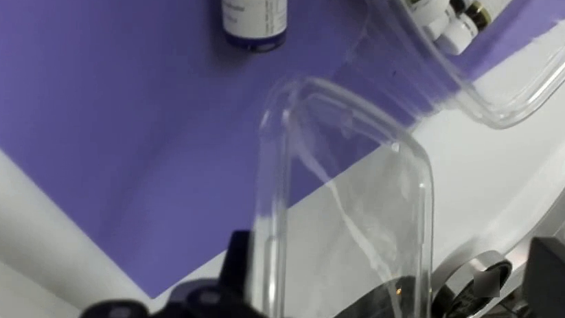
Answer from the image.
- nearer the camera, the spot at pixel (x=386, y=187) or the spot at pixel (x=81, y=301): the spot at pixel (x=81, y=301)
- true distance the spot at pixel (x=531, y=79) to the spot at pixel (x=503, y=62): 0.05 metres
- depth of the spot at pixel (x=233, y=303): 0.11 metres
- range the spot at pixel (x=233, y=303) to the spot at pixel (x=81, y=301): 0.17 metres
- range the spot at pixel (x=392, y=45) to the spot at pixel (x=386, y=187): 0.11 metres
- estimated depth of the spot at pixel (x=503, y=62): 0.33 metres
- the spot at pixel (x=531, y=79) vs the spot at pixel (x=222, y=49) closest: the spot at pixel (x=222, y=49)
